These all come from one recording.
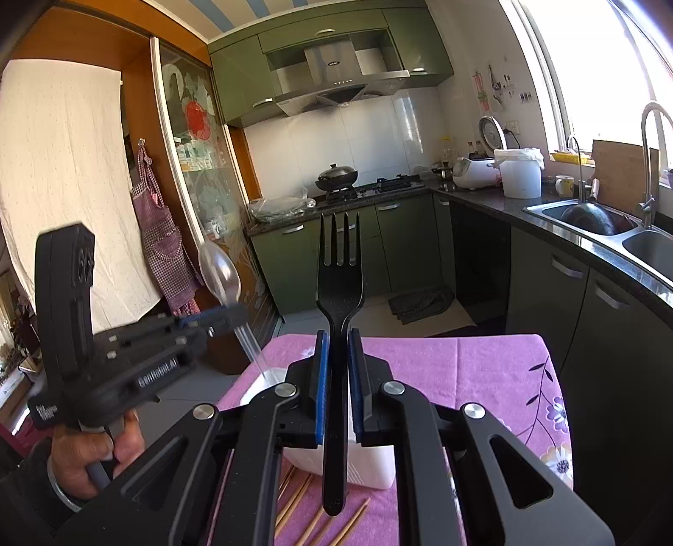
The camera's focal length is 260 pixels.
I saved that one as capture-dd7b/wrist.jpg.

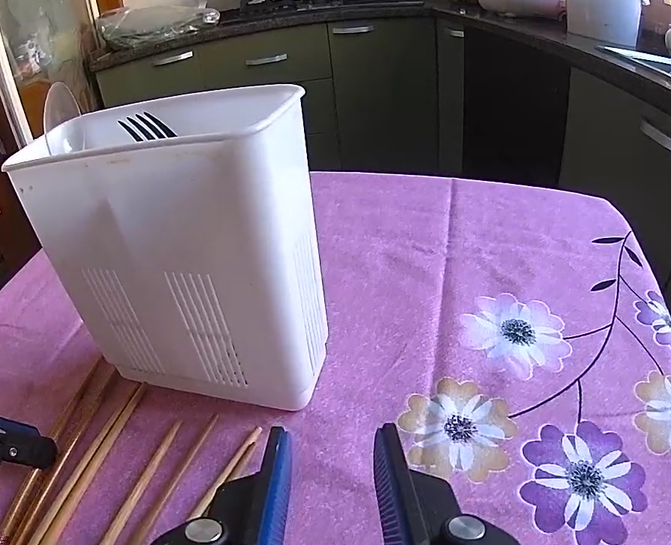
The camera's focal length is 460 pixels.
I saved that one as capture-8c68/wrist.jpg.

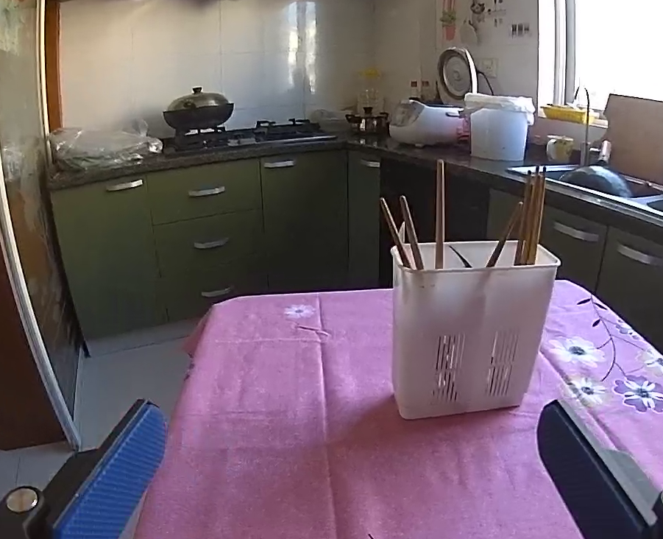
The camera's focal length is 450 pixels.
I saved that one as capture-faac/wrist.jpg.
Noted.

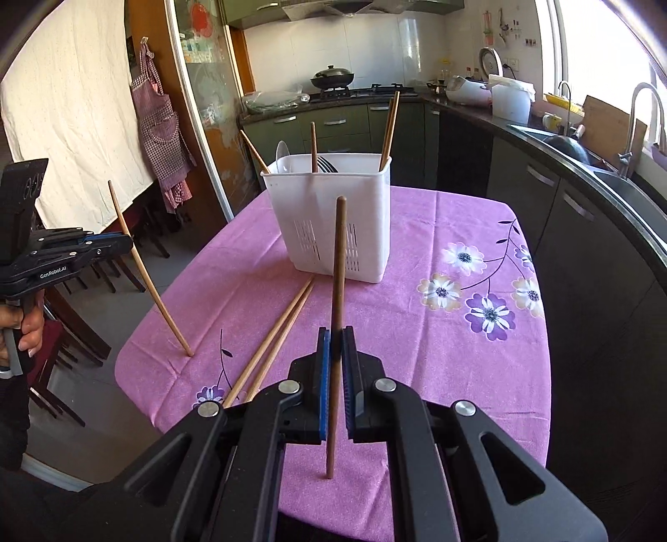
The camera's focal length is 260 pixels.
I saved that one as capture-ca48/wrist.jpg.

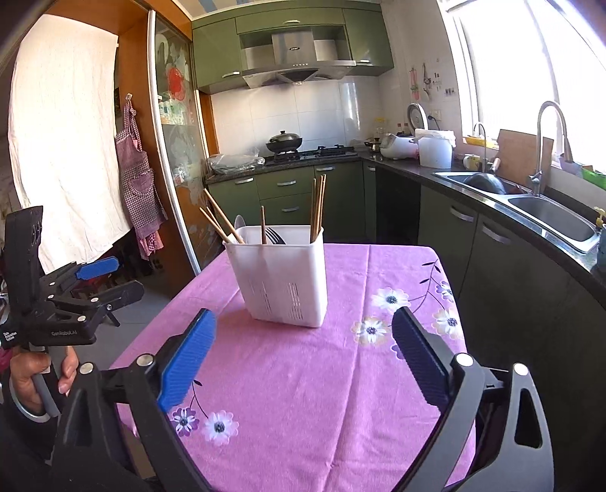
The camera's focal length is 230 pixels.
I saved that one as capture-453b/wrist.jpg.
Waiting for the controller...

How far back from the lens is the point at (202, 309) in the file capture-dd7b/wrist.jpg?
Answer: 1.35 metres.
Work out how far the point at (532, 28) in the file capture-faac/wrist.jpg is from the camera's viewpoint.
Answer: 1.51 metres.
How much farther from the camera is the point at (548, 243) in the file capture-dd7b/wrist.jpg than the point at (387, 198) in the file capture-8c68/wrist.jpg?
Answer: 0.14 metres.
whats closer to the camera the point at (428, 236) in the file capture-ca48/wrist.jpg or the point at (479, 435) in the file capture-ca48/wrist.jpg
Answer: The point at (479, 435) in the file capture-ca48/wrist.jpg.
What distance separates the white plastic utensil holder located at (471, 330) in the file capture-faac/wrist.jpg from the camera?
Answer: 0.37 metres.
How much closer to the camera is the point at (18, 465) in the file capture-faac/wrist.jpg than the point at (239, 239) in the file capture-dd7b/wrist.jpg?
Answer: 0.48 metres.
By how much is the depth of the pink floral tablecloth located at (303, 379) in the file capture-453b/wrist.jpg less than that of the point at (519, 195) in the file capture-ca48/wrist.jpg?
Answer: 0.41 metres.
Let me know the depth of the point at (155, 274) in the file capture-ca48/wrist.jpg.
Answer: 1.67 metres.
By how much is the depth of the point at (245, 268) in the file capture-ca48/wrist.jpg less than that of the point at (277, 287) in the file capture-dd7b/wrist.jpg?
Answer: 1.51 metres.
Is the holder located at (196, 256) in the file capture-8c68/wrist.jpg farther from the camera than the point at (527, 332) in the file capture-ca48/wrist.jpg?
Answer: No.
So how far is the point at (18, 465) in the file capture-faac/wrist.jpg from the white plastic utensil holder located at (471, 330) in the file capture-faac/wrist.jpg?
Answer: 1.53 metres.
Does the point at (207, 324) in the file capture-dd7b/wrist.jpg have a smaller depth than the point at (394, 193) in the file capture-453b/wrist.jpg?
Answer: Yes.
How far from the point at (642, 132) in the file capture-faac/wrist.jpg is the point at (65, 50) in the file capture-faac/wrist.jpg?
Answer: 2.45 metres.
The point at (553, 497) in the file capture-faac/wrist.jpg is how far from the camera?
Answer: 0.30 metres.
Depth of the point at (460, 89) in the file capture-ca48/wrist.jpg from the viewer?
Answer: 1.00 metres.
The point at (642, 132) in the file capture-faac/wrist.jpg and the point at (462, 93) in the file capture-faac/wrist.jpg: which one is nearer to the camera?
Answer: The point at (642, 132) in the file capture-faac/wrist.jpg.
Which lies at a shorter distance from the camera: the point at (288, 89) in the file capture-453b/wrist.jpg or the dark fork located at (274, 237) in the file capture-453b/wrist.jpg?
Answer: The dark fork located at (274, 237) in the file capture-453b/wrist.jpg.
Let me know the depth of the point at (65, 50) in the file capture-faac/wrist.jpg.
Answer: 1.74 metres.
